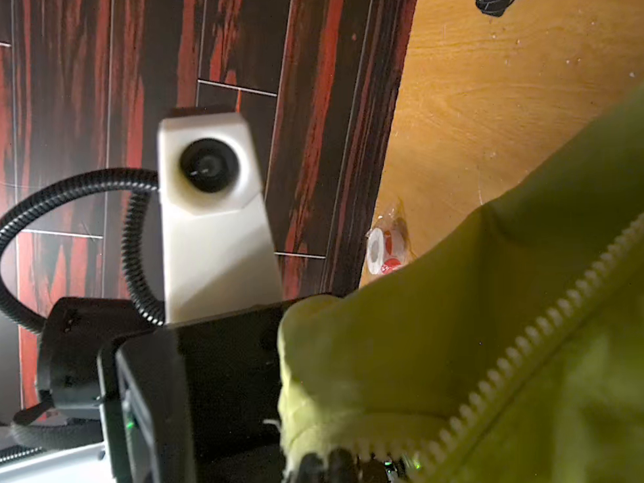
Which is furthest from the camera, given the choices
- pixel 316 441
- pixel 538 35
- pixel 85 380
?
pixel 538 35

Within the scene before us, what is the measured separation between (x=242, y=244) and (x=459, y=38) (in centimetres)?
37.2

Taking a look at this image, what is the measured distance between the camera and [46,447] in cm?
30.8

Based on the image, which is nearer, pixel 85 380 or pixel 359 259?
pixel 85 380

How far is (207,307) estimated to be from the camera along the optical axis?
187 millimetres

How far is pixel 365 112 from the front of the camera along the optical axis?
669 mm

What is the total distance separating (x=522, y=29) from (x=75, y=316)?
1.219ft

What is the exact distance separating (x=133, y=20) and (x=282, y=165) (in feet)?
0.881

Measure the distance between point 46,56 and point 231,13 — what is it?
0.243 meters

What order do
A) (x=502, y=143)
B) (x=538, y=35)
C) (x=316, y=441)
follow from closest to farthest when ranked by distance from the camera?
(x=316, y=441)
(x=538, y=35)
(x=502, y=143)

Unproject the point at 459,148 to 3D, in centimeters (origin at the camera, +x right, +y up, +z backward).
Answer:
(13.4, 8.6, -42.7)

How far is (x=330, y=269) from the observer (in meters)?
0.744

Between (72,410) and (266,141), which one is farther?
(266,141)

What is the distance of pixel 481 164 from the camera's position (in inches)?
15.42

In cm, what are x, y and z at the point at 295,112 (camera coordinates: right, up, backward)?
(-3.8, 18.1, -64.7)

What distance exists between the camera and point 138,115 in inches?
23.77

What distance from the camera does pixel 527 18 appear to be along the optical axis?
0.344 metres

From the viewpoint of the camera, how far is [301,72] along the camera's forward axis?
63.1cm

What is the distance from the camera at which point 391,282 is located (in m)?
0.146

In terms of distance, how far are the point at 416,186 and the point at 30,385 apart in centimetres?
65.9

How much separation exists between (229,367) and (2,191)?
598 mm

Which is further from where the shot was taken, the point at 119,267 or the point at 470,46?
the point at 119,267

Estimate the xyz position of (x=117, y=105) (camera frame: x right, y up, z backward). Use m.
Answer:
(-0.279, 0.175, -0.594)
